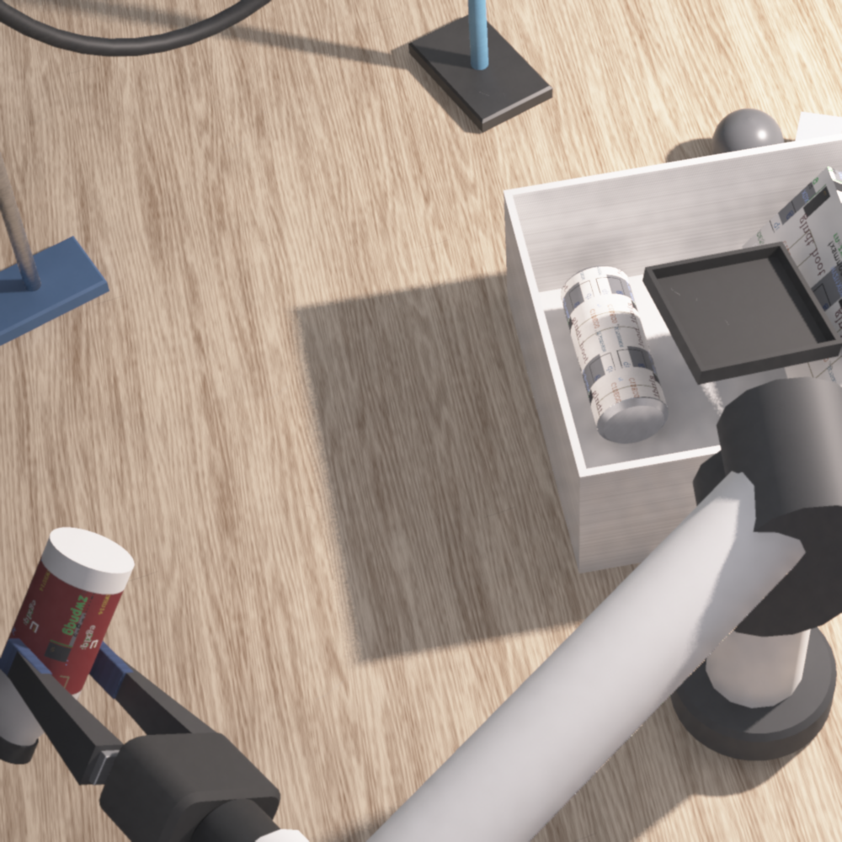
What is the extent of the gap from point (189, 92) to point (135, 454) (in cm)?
37.5

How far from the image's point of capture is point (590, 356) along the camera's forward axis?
156.6cm

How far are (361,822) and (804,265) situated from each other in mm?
516

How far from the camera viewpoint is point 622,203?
159.4 cm

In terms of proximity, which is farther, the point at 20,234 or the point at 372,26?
the point at 372,26

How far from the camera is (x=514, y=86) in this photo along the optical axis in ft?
5.828

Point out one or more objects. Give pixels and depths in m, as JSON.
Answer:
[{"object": "tray", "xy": [741, 312], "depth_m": 1.525}, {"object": "bottle", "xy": [62, 624], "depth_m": 1.309}]

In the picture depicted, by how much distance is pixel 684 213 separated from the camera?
161.5cm

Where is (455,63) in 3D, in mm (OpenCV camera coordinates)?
(29, -299, 1796)

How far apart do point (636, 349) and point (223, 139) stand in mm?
430

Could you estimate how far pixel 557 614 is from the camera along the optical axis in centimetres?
149.3

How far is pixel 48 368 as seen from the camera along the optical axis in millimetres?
1648

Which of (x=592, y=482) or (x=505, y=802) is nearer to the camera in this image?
(x=505, y=802)

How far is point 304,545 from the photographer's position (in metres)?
1.539

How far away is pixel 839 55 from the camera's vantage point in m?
1.797

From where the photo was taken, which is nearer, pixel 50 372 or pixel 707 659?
pixel 707 659

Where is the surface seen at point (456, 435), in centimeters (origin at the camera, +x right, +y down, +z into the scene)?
(2.7, 1.1, 158.8)

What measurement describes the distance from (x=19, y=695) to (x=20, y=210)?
0.547 metres
